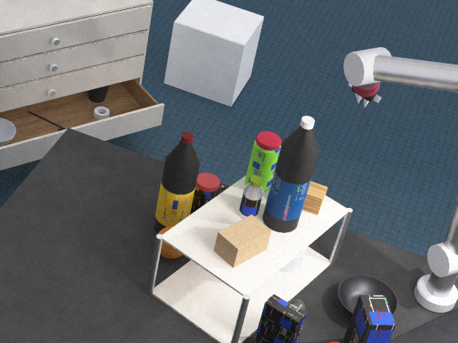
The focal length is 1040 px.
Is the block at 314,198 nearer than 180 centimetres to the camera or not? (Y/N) N
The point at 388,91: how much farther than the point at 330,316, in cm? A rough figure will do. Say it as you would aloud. two hundred one centimetres
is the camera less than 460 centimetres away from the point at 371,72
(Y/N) Y
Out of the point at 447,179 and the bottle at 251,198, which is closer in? the bottle at 251,198
